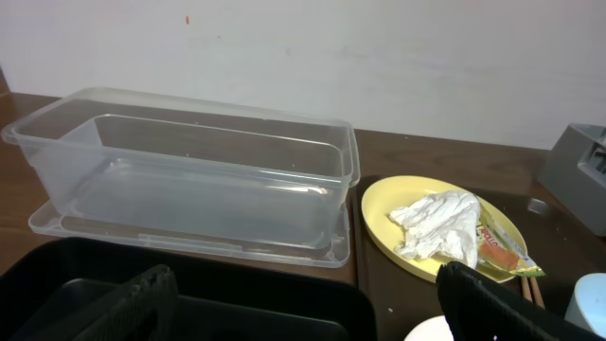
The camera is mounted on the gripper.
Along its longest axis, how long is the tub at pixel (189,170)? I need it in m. ~0.302 m
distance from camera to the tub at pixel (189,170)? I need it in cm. ~26.9 cm
